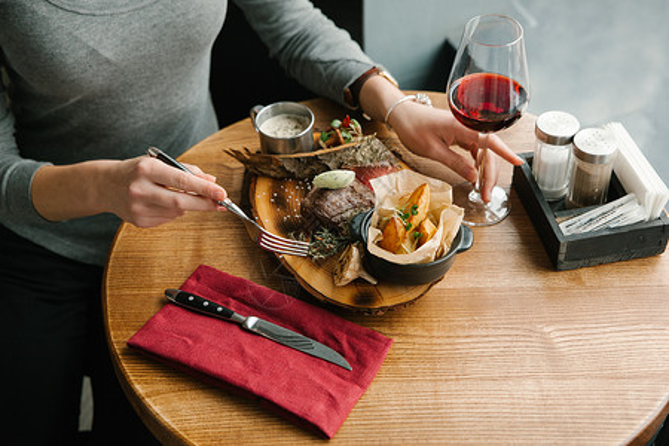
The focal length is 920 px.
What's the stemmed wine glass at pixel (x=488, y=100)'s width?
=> Approx. 3.2in.
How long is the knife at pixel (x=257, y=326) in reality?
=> Approx. 7.9in.
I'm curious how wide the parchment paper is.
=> Approx. 4.1in.
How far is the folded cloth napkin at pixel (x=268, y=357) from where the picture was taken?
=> Approx. 35.0in.
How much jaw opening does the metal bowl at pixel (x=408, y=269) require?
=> Approx. 3.5in.
